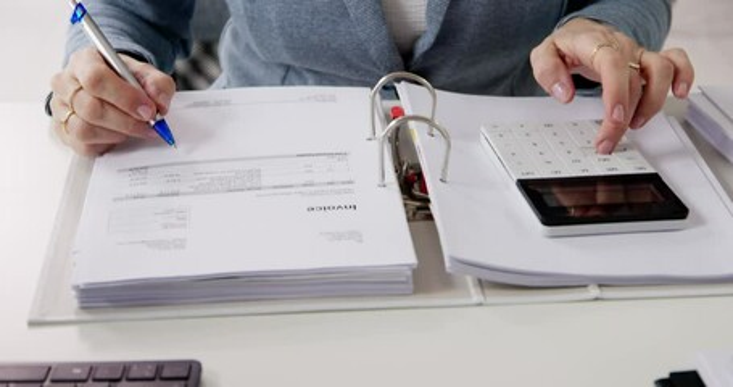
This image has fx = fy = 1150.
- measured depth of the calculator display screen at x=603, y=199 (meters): 0.756
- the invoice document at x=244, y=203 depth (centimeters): 75.2
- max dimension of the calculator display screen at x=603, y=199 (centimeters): 10.4
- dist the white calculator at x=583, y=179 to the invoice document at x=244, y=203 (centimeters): 22.8
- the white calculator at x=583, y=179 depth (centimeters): 77.0
